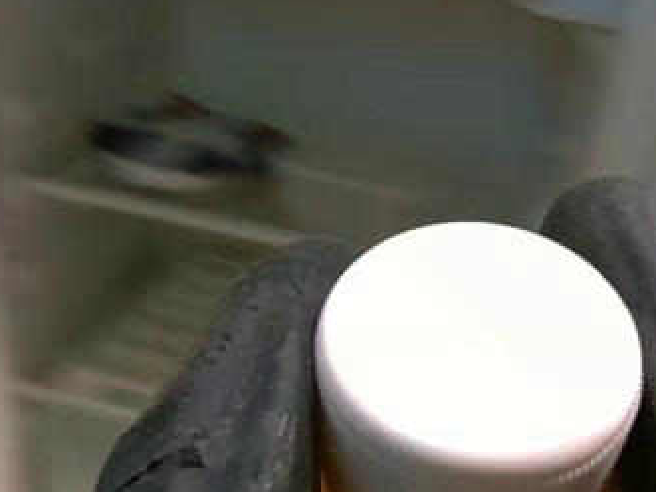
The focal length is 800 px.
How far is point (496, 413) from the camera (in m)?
0.063
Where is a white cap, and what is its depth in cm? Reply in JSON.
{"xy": [482, 358], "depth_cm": 6.7}
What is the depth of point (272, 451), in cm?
6.0
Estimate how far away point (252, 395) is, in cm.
6.5
